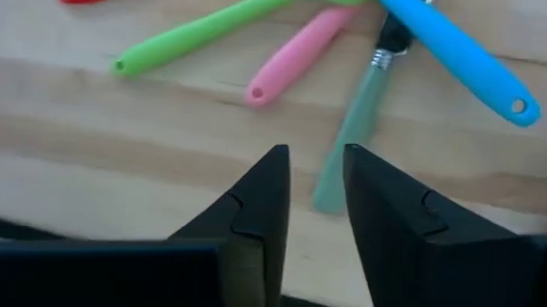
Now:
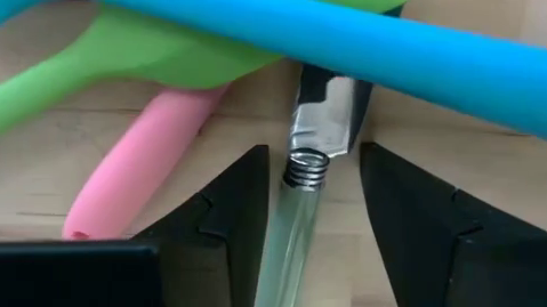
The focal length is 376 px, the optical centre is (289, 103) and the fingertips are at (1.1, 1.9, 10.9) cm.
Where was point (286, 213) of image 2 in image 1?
[368, 81]
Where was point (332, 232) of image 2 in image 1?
[393, 113]
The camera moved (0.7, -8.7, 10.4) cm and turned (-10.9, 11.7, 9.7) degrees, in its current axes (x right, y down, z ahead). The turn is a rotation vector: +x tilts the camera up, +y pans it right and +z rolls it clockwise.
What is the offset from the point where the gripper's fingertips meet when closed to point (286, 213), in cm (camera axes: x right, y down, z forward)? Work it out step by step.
Same point in image 1: (368, 81)
Lens distortion: small
Without the rotation = (368, 81) rotated by (10.9, -11.7, -9.7) degrees = (280, 2)
Parallax in y = 2 - 213 = -211 px
Pixels from centre = 2 - 103 = -101 px
Depth = (focal length * move down - pixels from centre * move ahead) / parallax = (376 * (-8.7) - (-101) * 10.4) / (-211) = (-3271.2 - (-1050.4)) / (-211) = -2220.8 / (-211) = 10.5 cm
Right of the camera = (x - centre x) * depth / focal length = (286 - 289) * 10.5 / 376 = -0.1 cm
Down from the camera = (y - centre y) * depth / focal length = (213 - 103) * 10.5 / 376 = 3.1 cm
Offset = (right, down, depth) - fingertips = (-0.1, 3.1, 10.5) - (1.1, 1.9, 10.9) = (-1.2, 1.2, -0.4) cm
Between the fingers? maybe
